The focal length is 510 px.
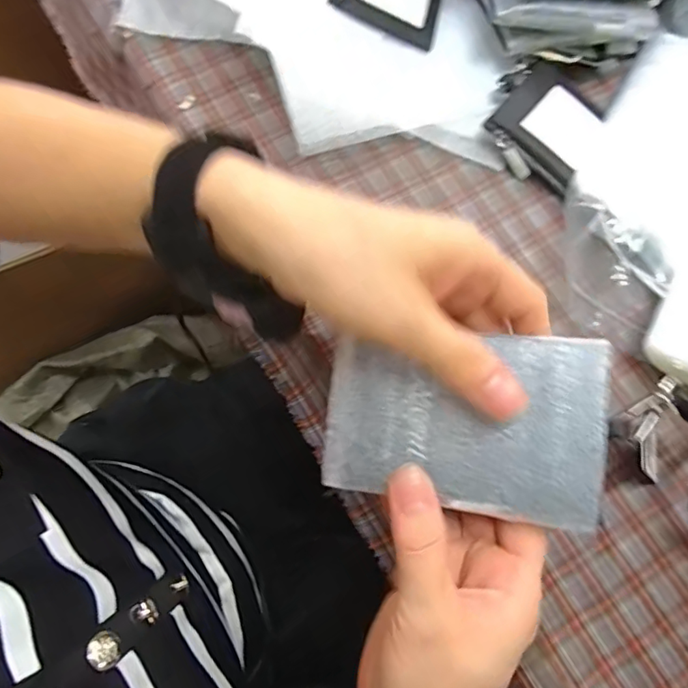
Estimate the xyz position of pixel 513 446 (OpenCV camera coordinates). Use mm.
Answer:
(71, 43, 213)

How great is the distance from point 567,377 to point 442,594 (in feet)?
0.332

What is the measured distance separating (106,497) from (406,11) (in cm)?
35.2

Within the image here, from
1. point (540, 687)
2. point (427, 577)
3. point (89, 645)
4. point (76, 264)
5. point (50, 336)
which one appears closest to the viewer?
point (427, 577)

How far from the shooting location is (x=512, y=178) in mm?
337

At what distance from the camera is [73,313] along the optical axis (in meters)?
0.631

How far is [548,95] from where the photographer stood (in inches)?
13.38

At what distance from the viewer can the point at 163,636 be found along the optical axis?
0.836 ft

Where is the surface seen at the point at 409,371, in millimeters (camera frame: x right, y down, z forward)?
(30, 12, 229)

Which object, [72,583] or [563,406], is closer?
[563,406]

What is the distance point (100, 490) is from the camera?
0.282 metres

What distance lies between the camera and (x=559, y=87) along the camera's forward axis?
0.342m

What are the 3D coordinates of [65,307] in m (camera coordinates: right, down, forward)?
(-0.340, -0.044, 0.618)

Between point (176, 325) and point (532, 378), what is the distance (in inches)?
21.38

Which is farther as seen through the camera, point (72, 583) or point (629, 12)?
point (629, 12)

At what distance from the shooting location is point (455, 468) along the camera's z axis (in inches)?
8.62

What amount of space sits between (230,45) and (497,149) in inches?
7.72

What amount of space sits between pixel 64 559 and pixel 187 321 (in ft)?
1.520

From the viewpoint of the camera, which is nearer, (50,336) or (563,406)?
(563,406)

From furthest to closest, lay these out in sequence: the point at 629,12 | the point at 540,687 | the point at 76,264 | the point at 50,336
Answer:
the point at 50,336 > the point at 76,264 > the point at 629,12 > the point at 540,687

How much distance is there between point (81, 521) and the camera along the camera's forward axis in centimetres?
25.7

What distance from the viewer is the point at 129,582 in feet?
0.842

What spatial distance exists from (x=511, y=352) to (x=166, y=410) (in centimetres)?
35.9
